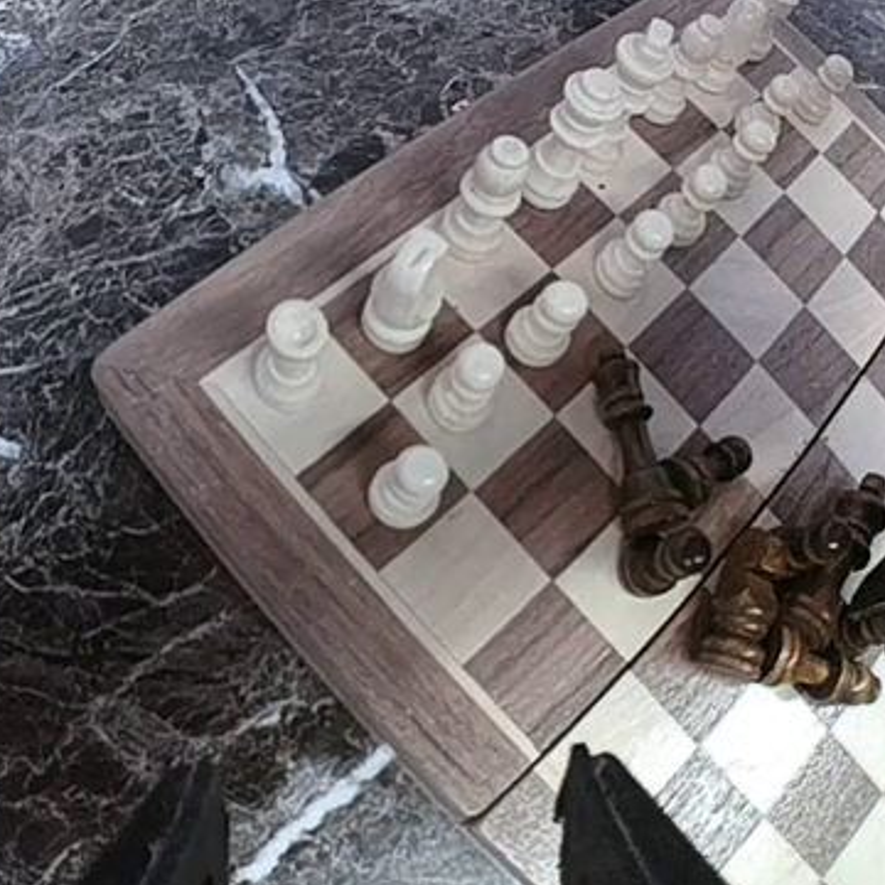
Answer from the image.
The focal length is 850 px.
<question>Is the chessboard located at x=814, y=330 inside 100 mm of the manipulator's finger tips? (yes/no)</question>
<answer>No</answer>
